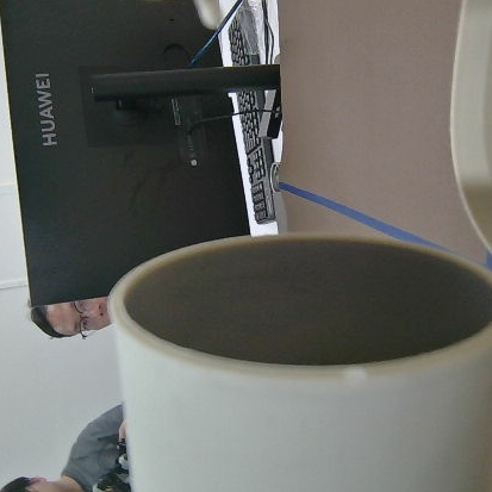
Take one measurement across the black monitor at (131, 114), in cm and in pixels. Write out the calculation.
Real size: about 31.4 cm
Edge pixels: (12, 128), (230, 104)
Size in pixels = sqrt((230 - 12)^2 + (128 - 104)^2) = 219 px
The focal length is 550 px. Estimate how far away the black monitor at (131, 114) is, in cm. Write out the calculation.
Distance from the camera = focal length * real size / size in pixels = 550 * 31.4 / 219 = 78.9 cm
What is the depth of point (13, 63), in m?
0.76
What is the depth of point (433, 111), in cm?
41.7
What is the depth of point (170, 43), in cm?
84.5
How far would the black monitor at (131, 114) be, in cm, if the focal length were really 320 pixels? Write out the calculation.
Distance from the camera = focal length * real size / size in pixels = 320 * 31.4 / 219 = 45.9 cm
